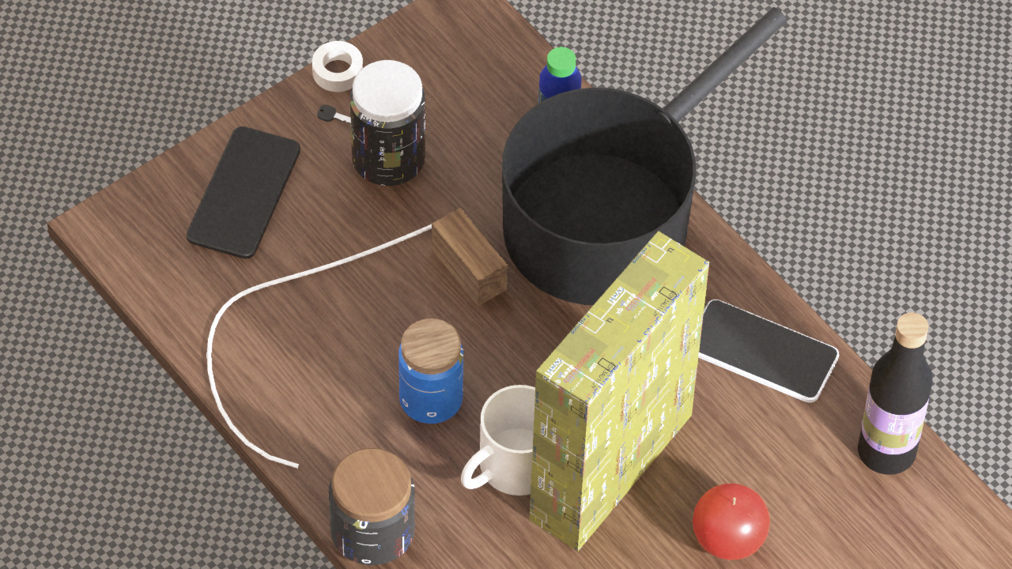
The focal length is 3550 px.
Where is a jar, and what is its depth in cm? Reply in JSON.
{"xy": [371, 506], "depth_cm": 344.2}
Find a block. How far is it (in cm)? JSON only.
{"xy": [469, 256], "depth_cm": 366.6}
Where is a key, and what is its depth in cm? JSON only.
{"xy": [331, 114], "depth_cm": 382.0}
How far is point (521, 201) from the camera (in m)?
3.760
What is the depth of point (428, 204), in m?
3.761
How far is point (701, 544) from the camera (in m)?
3.507
